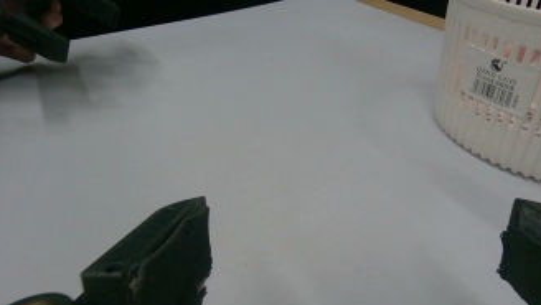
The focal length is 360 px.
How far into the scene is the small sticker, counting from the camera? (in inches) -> The camera is 8.4 inches from the small sticker.
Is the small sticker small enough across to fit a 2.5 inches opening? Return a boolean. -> True
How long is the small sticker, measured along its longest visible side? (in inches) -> It's about 1.8 inches long.
